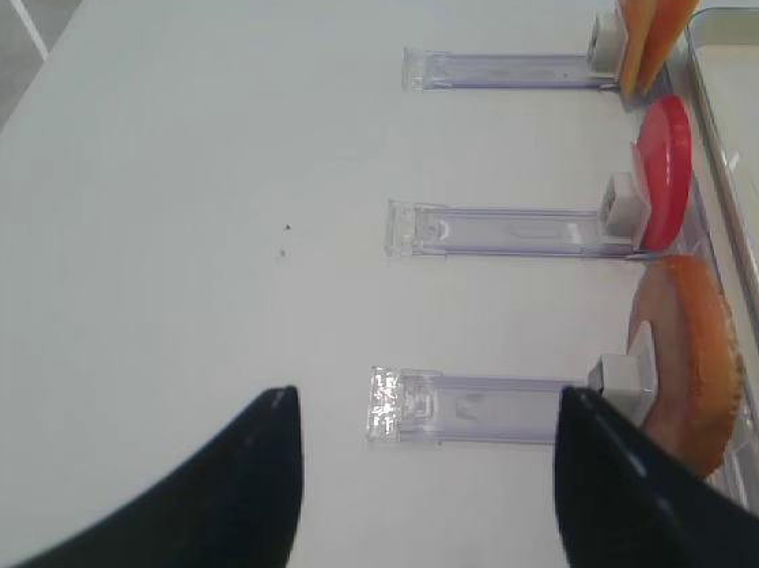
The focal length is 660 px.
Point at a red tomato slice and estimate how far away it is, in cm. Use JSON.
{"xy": [665, 133], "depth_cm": 33.6}
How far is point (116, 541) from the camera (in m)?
0.070
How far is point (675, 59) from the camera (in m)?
0.488
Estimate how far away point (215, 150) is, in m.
0.450
